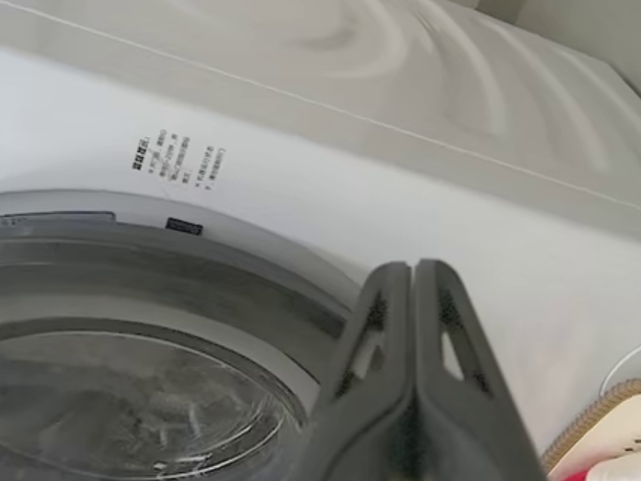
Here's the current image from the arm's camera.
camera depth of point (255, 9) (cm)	55.7
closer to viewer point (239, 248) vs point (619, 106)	point (239, 248)
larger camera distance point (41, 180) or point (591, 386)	point (591, 386)
